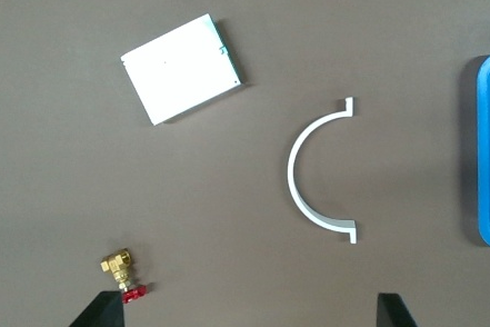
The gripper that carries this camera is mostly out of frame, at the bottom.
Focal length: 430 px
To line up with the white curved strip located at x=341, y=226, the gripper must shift right.
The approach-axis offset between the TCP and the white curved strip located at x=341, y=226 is 426 millimetres.
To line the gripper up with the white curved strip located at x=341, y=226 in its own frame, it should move 99 millimetres to the right and 75 millimetres down.
